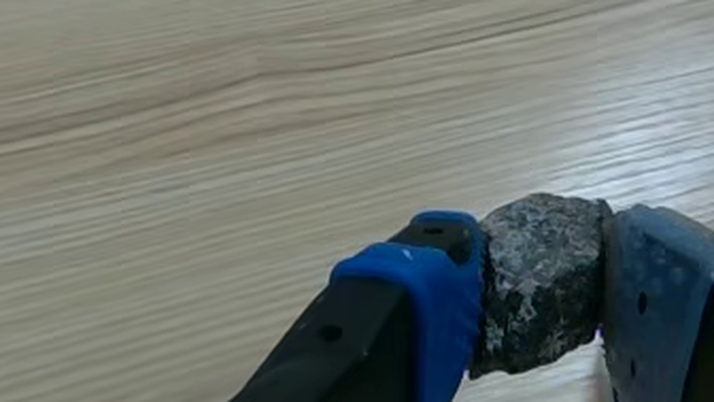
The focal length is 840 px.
Operator: need width of the speckled grey mineral @ (540, 281)
Robot: Approx. 0.019 m.
Operator: what is distance of the speckled grey mineral @ (540, 281) to the camera
Robot: Approx. 0.130 m.
Operator: What would the speckled grey mineral @ (540, 281) measure tip to tip?
Robot: Approx. 0.028 m.
